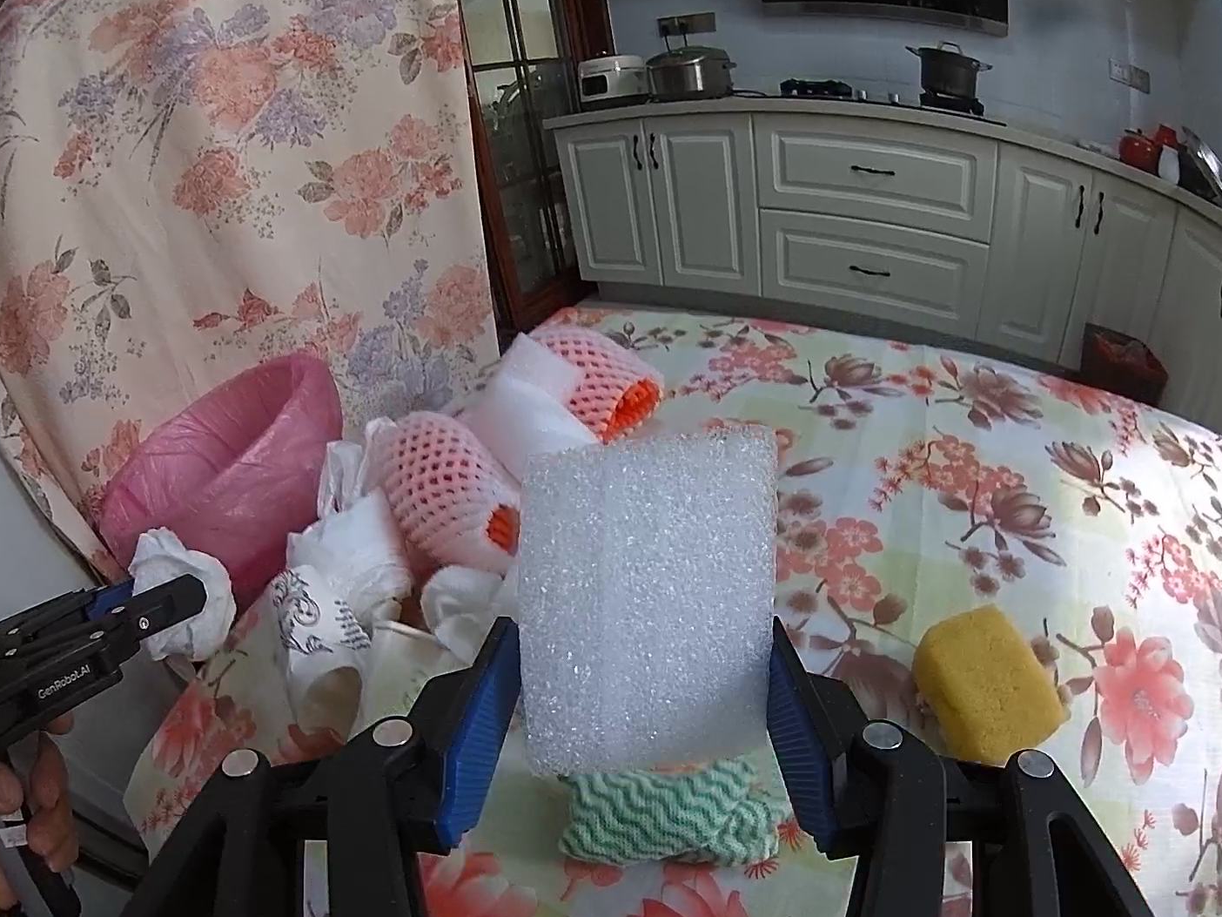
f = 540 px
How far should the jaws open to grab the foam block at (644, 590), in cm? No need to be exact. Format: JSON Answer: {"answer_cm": 5}
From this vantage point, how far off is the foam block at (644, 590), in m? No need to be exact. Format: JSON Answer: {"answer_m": 0.10}
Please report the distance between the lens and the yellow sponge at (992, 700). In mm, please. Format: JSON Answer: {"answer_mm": 163}
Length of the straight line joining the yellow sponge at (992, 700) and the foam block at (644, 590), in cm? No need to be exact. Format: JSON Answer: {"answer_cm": 16}
